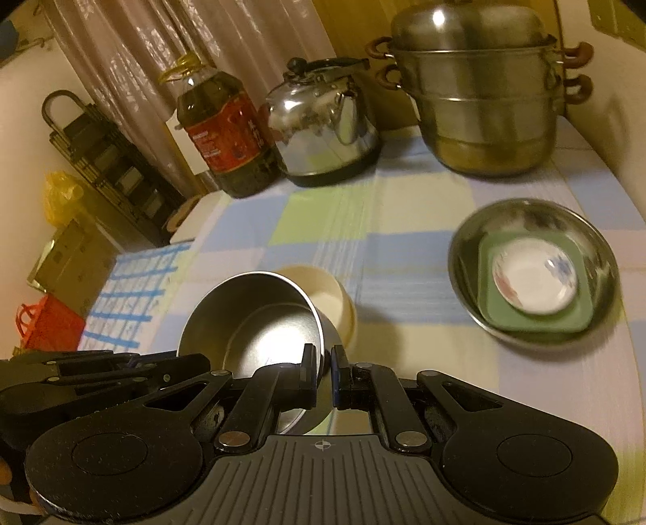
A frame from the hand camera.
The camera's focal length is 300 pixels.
how much further is the wide shallow steel dish near <533, 226> than the green square plate near <537, 319> from the cam
Roughly is fine. Answer: 55 mm.
Which of the white saucer near <533, 281> and point <119, 185> is the camera farther from? Answer: Point <119, 185>.
Camera-to-point <472, 175> range? Roughly is fine. Answer: 438 mm.
Estimate the camera's range to point <309, 364>. Roughly is fine. Answer: 113 mm.
